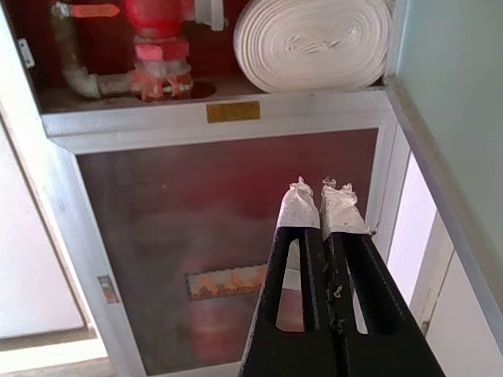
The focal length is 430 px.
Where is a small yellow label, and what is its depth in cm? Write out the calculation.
Position in the image: (243, 110)
Edge pixels: (206, 113), (259, 110)
Size in pixels = √((259 − 206)² + (113 − 110)²) = 53 px
True size ≈ 9.3 cm
Depth = focal length × true size / size in pixels = 430 × 9.3 / 53 = 75.5 cm
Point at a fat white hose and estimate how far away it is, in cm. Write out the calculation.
Position in the image: (310, 38)
Edge pixels: (234, 36), (389, 32)
Size in pixels = √((389 − 234)² + (36 − 32)²) = 155 px
True size ≈ 26.8 cm
Depth = focal length × true size / size in pixels = 430 × 26.8 / 155 = 74.3 cm
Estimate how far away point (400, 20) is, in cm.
70.5
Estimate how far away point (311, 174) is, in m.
0.863
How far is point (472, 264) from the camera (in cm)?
39.2
